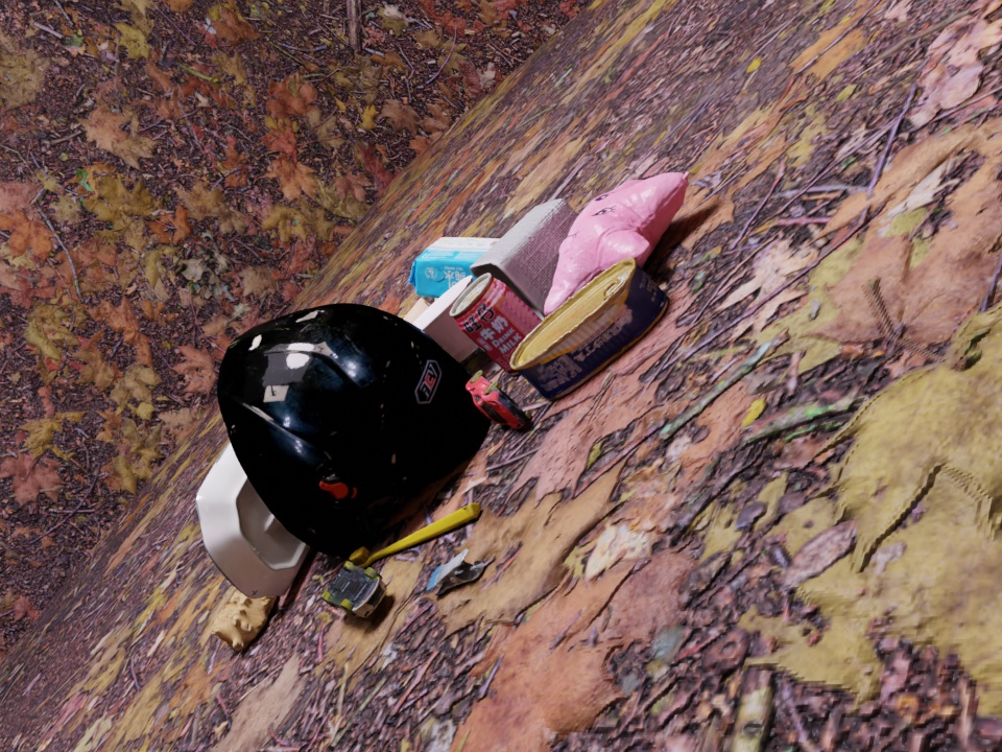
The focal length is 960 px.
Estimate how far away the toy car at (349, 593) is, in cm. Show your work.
Edge pixels: (371, 568), (344, 610)
Physical span ≈ 4.5 cm
Apparent span = √((371 - 344)² + (610 - 568)²) = 50 px
Depth = focal length × physical span / apparent span = 960 × 4.5 / 50 = 86.4 cm
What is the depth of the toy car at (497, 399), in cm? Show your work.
Edge pixels: (469, 378), (526, 429)
Physical span ≈ 7.2 cm
Apparent span = √((526 - 469)² + (429 - 378)²) = 76 px
Depth = focal length × physical span / apparent span = 960 × 7.2 / 76 = 90.9 cm
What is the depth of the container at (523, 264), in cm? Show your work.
Edge pixels: (562, 198), (508, 286)
Physical span ≈ 11.7 cm
Apparent span = √((562 - 508)² + (286 - 198)²) = 103 px
Depth = focal length × physical span / apparent span = 960 × 11.7 / 103 = 109.0 cm
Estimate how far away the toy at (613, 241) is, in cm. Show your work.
Edge pixels: (545, 314), (687, 174)
Physical span ≈ 19.8 cm
Apparent span = √((687 - 545)² + (314 - 174)²) = 199 px
Depth = focal length × physical span / apparent span = 960 × 19.8 / 199 = 95.5 cm
